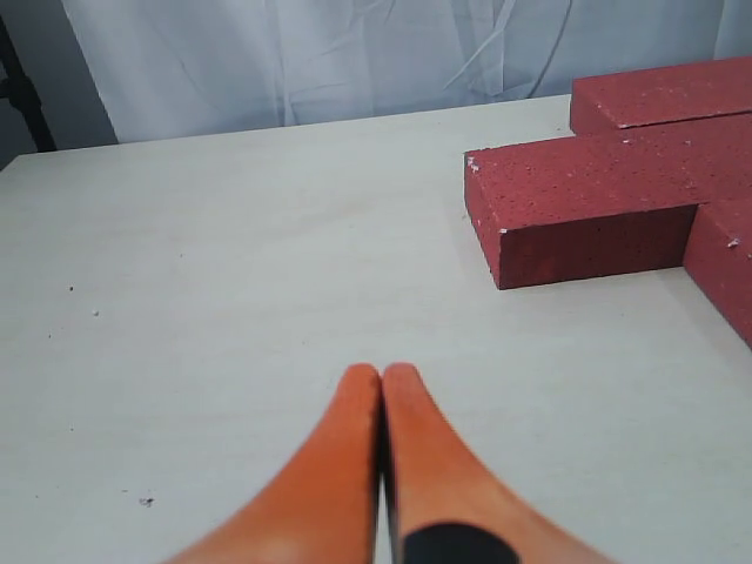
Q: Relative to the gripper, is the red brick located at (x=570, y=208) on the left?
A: no
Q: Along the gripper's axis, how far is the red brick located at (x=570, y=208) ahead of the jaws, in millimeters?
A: Close to 274 mm.
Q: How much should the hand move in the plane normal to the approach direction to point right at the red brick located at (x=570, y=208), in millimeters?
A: It's 130 mm right and 35 mm down.
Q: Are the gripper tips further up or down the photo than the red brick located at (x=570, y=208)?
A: The gripper tips are further down in the photo.
